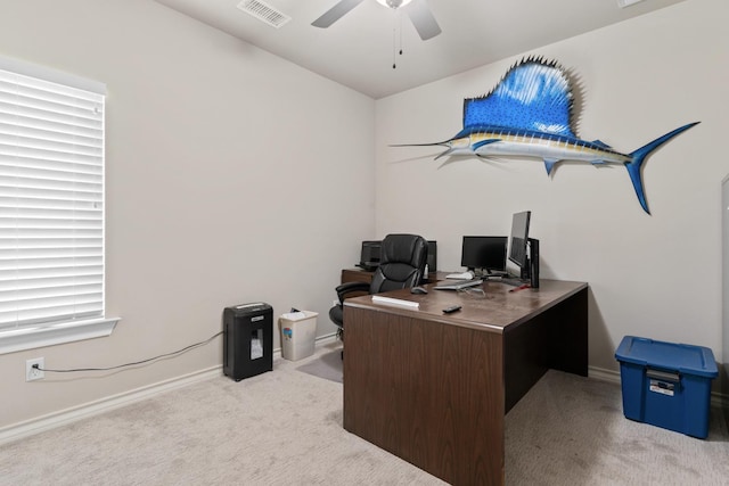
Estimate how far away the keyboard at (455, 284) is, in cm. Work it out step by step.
Edges: (433, 287), (482, 282)
Physical size ~ 34.6 cm
Apparent size = sqrt((482 - 433)**2 + (287 - 282)**2) = 49 px
Focal length ~ 350 px
Depth = focal length * physical size / apparent size = 350 * 34.6 / 49 = 247.1 cm
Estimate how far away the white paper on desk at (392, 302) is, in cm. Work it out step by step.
Edges: (371, 298), (419, 306)
Physical size ~ 25.7 cm
Apparent size = sqrt((419 - 371)**2 + (306 - 298)**2) = 49 px
Depth = focal length * physical size / apparent size = 350 * 25.7 / 49 = 183.6 cm
